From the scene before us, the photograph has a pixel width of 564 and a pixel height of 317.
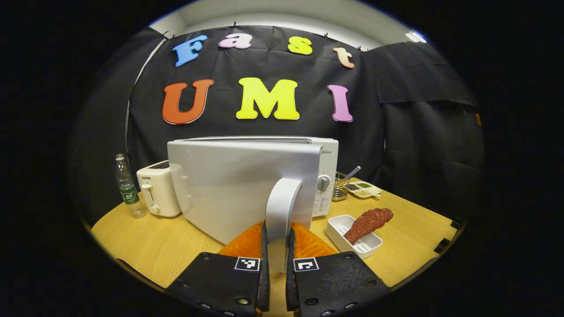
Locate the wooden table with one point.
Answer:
(146, 246)

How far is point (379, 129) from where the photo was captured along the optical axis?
88.9 cm

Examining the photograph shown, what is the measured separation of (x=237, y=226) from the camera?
0.171 meters

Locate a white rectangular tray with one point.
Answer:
(339, 229)

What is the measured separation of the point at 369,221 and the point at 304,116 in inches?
26.61

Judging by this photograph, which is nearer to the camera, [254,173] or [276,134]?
[254,173]

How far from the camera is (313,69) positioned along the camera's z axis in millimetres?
732

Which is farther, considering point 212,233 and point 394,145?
point 394,145

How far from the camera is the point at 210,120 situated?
0.630 meters

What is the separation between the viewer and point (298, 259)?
0.067 meters

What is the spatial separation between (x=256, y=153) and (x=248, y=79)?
28.86 inches

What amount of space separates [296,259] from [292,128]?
0.731 m

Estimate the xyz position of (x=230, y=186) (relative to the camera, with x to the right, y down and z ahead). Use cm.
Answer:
(-6.0, 3.7, 15.9)

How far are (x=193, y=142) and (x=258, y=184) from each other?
0.128 metres

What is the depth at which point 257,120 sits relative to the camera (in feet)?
2.285

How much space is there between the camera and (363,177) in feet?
2.945

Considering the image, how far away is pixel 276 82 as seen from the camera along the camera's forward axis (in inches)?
27.22

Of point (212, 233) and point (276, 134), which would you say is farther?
point (276, 134)

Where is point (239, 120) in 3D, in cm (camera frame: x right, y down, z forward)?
(-21.4, -23.1, 67.2)
